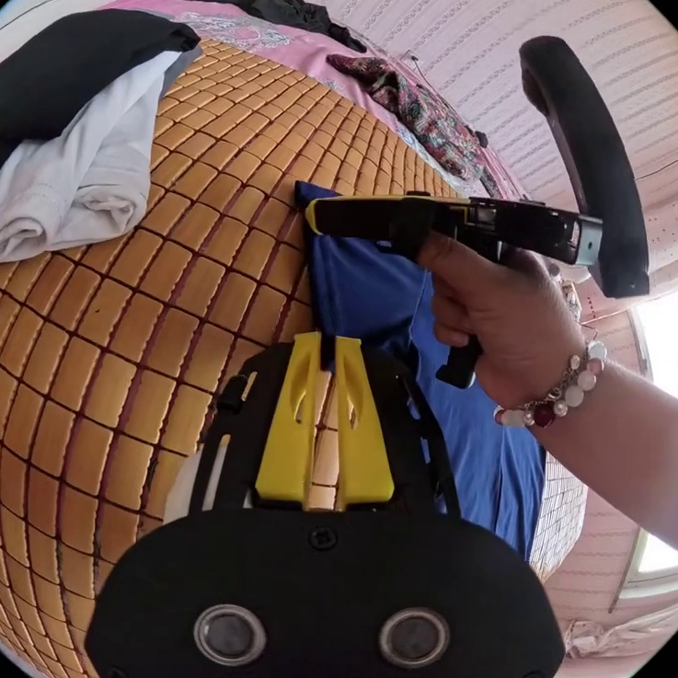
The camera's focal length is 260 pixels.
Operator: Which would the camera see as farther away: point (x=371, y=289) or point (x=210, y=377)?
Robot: Point (x=371, y=289)
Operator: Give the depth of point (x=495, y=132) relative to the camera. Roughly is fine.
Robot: Approx. 1032 millimeters
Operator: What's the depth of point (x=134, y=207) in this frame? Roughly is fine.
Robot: Approx. 109 millimeters
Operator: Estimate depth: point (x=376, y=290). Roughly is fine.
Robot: Approx. 222 millimeters
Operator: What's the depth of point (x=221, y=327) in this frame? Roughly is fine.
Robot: Approx. 152 millimeters
